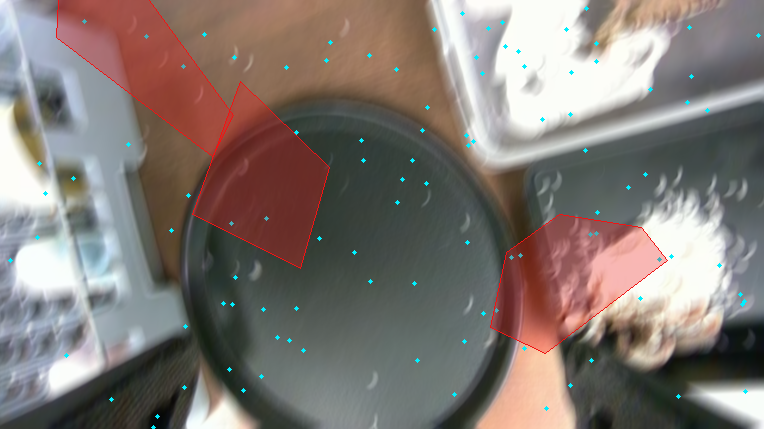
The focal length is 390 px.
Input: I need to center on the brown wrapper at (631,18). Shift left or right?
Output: right
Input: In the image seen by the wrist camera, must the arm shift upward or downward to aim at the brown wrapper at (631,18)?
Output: up
